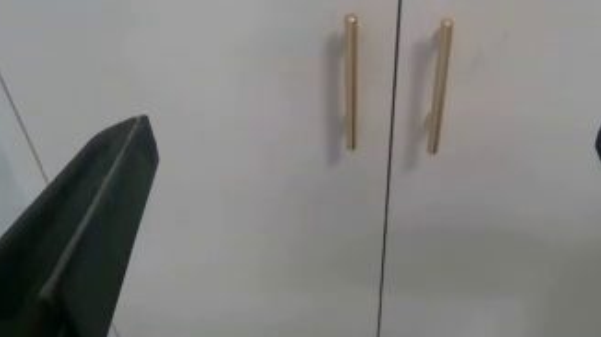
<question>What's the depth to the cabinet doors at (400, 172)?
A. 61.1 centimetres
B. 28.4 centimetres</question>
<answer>A</answer>
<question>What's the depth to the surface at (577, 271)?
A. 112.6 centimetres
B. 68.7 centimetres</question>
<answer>B</answer>
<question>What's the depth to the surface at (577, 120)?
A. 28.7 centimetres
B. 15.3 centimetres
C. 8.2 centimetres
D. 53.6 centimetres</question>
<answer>D</answer>
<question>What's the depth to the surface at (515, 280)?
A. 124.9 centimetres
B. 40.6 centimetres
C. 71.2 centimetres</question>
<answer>C</answer>
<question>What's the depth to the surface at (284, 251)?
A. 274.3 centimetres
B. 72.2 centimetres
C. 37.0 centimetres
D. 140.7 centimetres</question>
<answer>B</answer>
